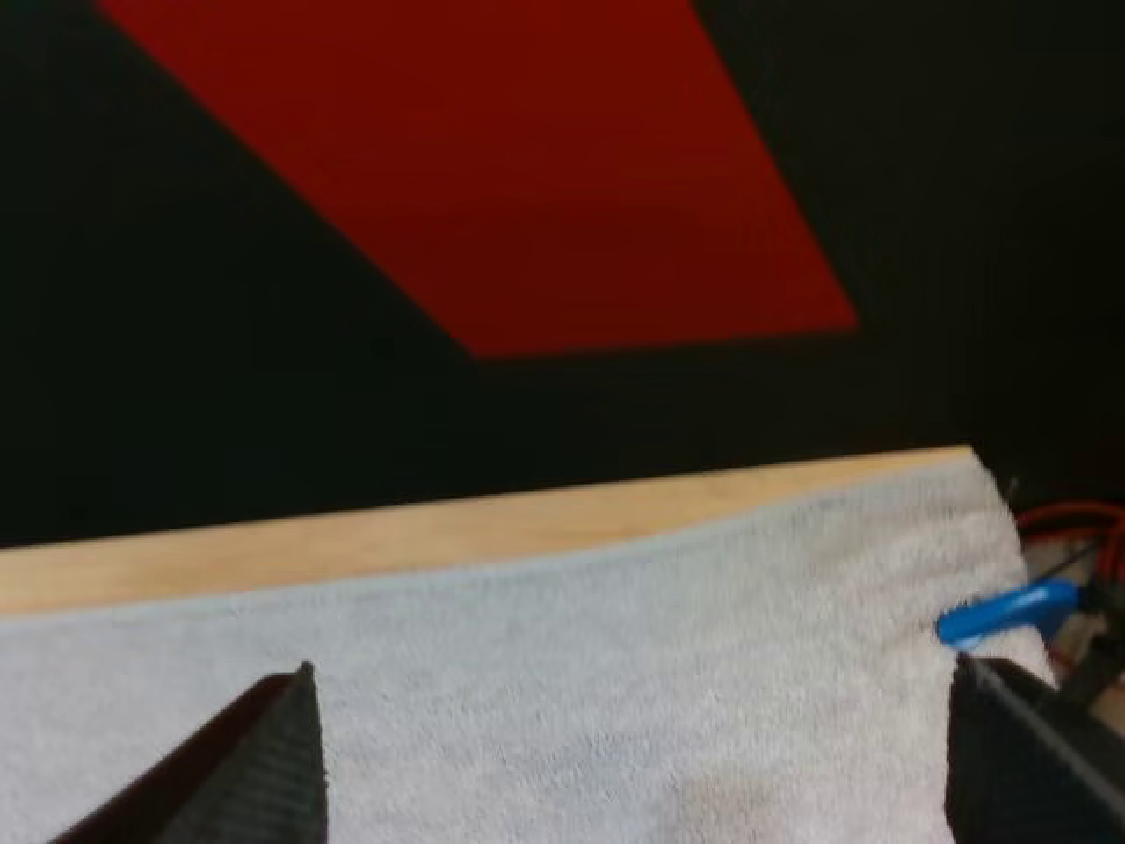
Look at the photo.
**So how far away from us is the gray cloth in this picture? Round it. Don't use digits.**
Seventeen inches

